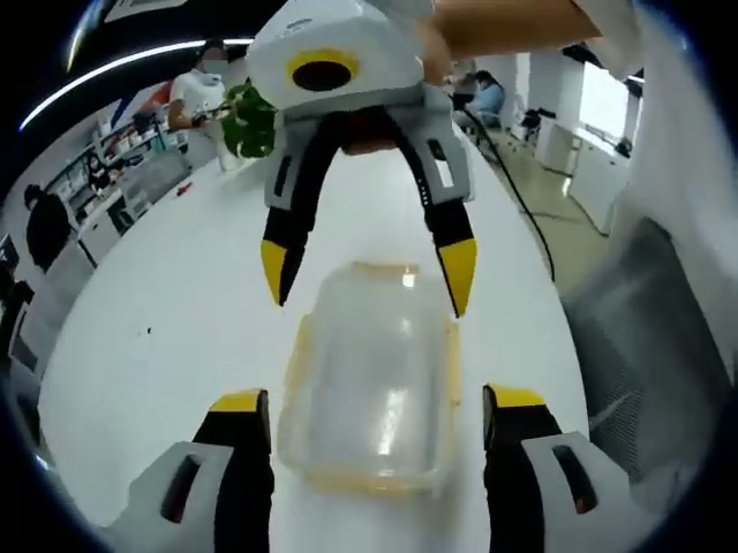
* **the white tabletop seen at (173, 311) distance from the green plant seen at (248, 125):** 469 mm
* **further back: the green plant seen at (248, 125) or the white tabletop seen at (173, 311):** the green plant
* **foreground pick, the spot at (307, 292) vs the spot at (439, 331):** the spot at (439, 331)
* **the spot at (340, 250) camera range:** 348 mm
